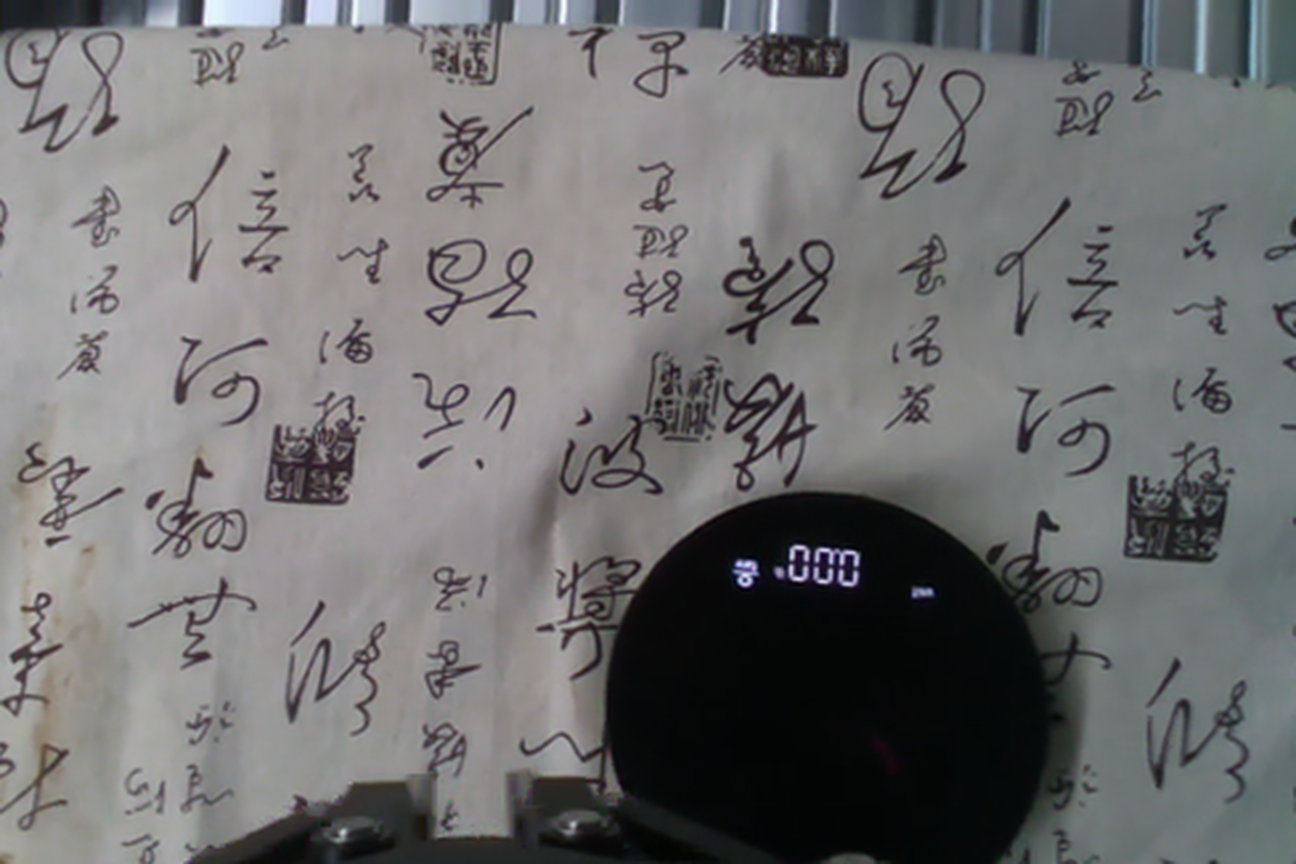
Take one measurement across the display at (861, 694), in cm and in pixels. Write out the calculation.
Physical size ≈ 14.5 cm
Opposite edges: (637, 593), (1040, 775)
Apparent size = √((1040 - 637)² + (775 - 593)²) = 442 px
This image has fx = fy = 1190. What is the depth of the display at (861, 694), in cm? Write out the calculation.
Depth = focal length × physical size / apparent size = 1190 × 14.5 / 442 = 39.0 cm
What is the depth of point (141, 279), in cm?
44.6
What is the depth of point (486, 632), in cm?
42.9
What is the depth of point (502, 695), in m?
0.427
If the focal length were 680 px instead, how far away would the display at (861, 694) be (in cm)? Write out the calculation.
Depth = focal length × physical size / apparent size = 680 × 14.5 / 442 = 22.3 cm
